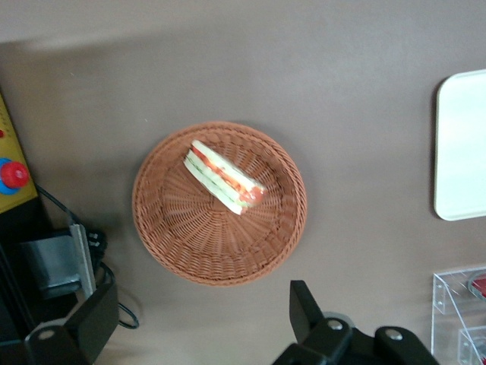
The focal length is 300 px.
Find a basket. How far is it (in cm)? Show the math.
Location: (208, 245)
Edges: (133, 203), (306, 203)
Size in the image = 306 - 133 = 173 px
Physical size ~ 28.6 cm
Depth = focal length * physical size / size in the image = 300 * 28.6 / 173 = 49.6 cm
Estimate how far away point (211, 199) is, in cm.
52.2
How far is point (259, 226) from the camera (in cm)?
53.3
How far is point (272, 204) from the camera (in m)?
0.527
